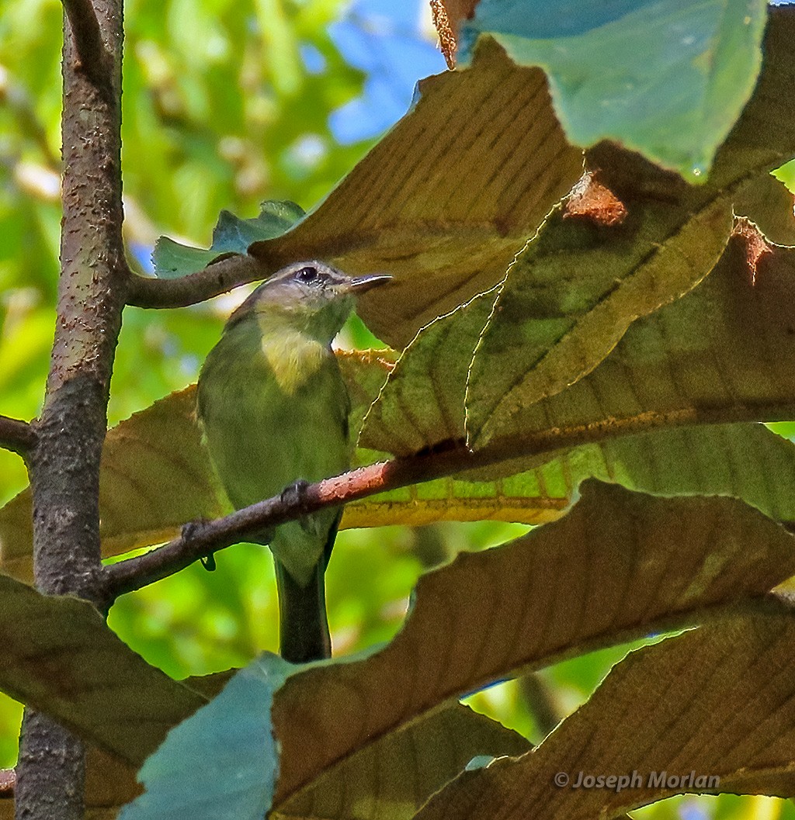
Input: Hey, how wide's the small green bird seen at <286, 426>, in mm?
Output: 39 mm
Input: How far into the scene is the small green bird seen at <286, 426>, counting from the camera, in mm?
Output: 549 mm
